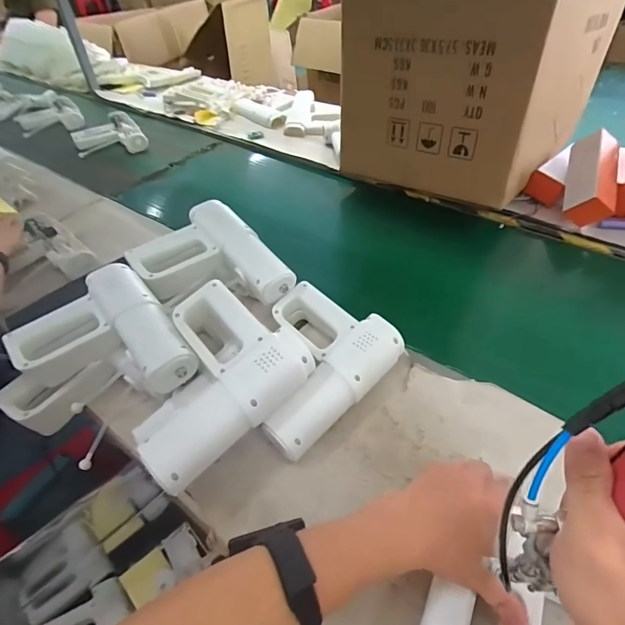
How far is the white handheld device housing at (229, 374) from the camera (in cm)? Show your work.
Edges: (145, 467), (291, 332)
Actual size ≈ 23.9 cm
Size in the image = √((291 - 145)² + (467 - 332)²) = 199 px
Focal length ≈ 410 px
Depth = focal length × actual size / size in the image = 410 × 23.9 / 199 = 49.2 cm
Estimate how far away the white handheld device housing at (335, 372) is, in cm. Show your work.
Edges: (269, 439), (387, 321)
Actual size ≈ 22.9 cm
Size in the image = √((387 - 269)² + (439 - 321)²) = 167 px
Depth = focal length × actual size / size in the image = 410 × 22.9 / 167 = 56.2 cm
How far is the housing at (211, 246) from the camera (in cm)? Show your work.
Edges: (189, 210), (276, 301)
Actual size ≈ 19.3 cm
Size in the image = √((276 - 189)² + (301 - 210)²) = 126 px
Depth = focal length × actual size / size in the image = 410 × 19.3 / 126 = 62.8 cm
